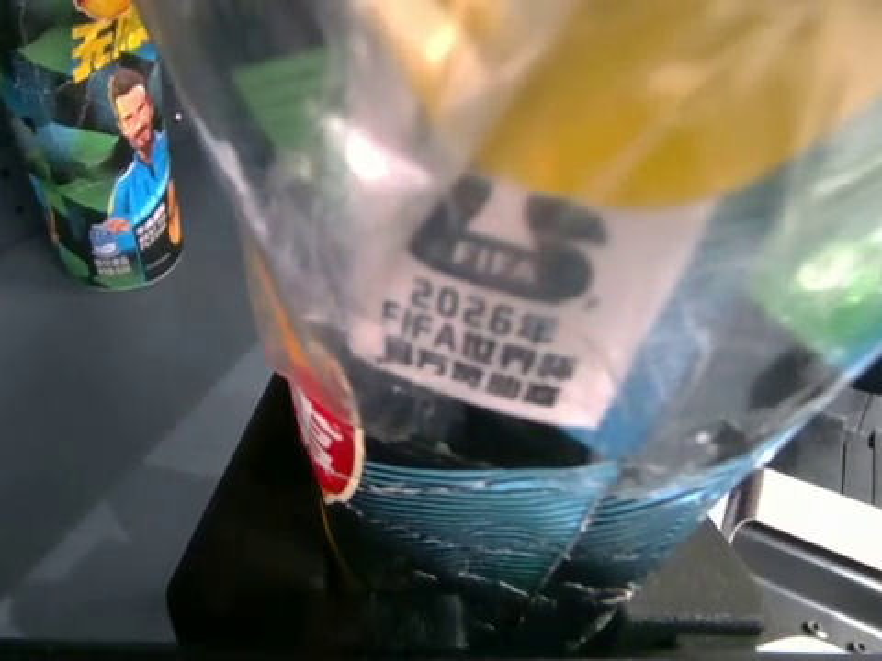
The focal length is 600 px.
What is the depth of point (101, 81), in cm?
24.5
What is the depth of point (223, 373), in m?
0.295
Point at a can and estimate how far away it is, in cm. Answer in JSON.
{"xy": [70, 56], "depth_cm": 22.9}
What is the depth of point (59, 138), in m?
0.250
